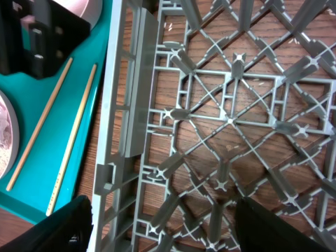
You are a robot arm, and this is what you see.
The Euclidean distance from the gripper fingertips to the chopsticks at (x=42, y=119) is 12 in.
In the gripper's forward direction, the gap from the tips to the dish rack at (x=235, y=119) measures 6 in.
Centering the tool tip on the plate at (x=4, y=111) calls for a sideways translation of 10 in left.
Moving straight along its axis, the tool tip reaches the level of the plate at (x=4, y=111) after 10 in.
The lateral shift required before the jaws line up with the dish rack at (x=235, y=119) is 3 in right.
